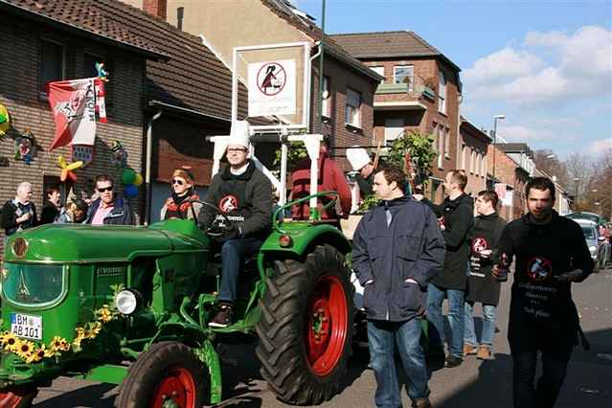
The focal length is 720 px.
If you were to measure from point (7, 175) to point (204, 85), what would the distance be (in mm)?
7921

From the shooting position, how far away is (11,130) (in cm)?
1241

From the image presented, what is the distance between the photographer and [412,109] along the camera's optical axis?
33.7 metres

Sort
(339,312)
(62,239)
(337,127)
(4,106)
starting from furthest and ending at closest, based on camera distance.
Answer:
(337,127) > (4,106) > (339,312) > (62,239)

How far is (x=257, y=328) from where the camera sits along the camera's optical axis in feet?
18.3

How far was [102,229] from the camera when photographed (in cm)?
479

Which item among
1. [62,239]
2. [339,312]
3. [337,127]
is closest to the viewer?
[62,239]

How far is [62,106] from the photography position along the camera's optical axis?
12820 millimetres

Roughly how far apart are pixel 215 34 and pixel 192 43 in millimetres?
1571

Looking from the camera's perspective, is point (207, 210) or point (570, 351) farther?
point (207, 210)

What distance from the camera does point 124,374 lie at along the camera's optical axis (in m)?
4.35

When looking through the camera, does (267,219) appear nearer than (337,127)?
Yes

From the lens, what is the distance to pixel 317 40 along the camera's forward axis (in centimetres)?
2220

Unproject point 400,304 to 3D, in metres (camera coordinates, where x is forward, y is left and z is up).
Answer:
(4.87, -0.64, -0.68)

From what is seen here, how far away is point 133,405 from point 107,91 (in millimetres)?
11519

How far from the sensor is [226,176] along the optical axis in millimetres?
5992

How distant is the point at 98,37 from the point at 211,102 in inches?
211

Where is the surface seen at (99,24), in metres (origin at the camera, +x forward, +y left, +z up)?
(14.42, 4.16, 3.61)

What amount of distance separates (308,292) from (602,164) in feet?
260

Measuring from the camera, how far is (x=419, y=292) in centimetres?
490

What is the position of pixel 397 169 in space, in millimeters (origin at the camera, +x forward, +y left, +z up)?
(5234, -671, 255)

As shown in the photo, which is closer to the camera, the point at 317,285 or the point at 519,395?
the point at 519,395

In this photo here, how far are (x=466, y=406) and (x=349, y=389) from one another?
42.0 inches
